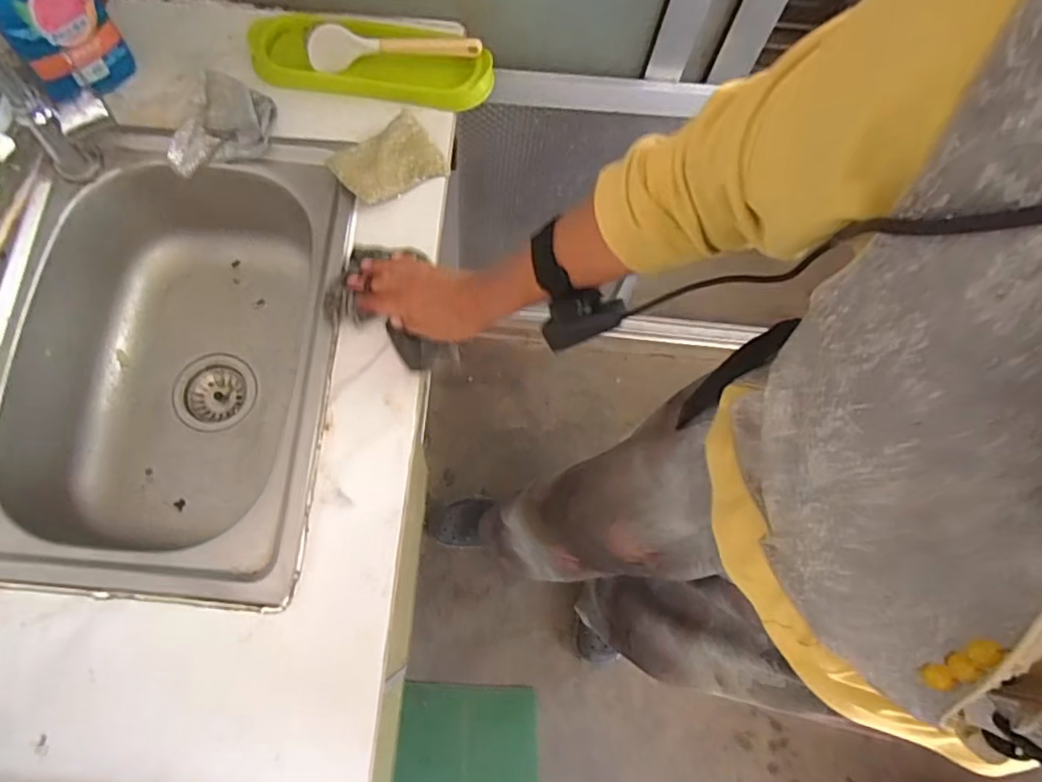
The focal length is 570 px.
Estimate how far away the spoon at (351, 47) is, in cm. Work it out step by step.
Edges: (305, 47), (483, 47)
True span across the line of sight ≈ 20.8 cm
Apparent span = 483 - 305 = 178 px
Distance = focal length × true span / apparent span = 570 × 20.8 / 178 = 66.6 cm
